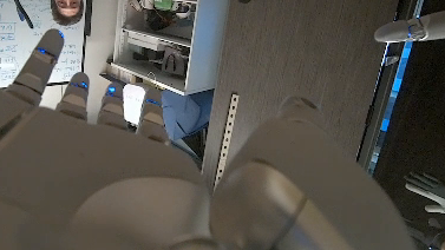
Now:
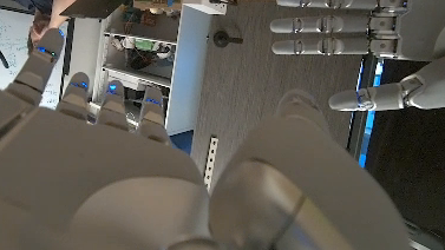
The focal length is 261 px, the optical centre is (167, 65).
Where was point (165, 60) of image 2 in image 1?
[185, 20]
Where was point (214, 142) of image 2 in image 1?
[235, 98]
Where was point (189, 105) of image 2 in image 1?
[210, 64]
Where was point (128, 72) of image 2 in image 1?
[148, 33]
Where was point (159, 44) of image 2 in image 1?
[179, 3]
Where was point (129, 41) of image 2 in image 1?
[148, 2]
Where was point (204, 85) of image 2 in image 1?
[226, 42]
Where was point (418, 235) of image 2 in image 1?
[439, 188]
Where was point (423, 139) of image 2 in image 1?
out of view
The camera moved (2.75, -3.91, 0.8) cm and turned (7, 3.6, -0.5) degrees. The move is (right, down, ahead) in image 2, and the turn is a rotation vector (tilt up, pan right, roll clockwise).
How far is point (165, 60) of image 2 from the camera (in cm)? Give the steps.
Match in image 1: (185, 20)
Lens distortion: small
Corrected for the turn = (185, 20) rotated by (-7, -3.6, 0.5) degrees = (169, 52)
Disparity in y = 52 - 60 = -8 px, too small to triangulate
Depth ~ 227.2 cm
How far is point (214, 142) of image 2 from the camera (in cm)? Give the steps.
Match in image 1: (235, 98)
Lens distortion: small, but non-square pixels can throw off triangulation
Depth ~ 153.9 cm
